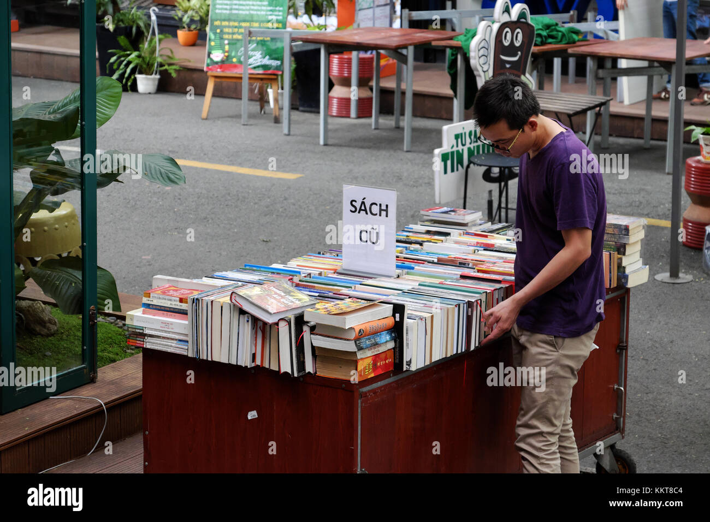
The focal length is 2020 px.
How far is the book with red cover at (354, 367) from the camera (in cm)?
596.9
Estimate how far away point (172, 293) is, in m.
6.54
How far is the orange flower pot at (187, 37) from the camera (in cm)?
3075.0
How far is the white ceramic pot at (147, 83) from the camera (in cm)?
2704.7
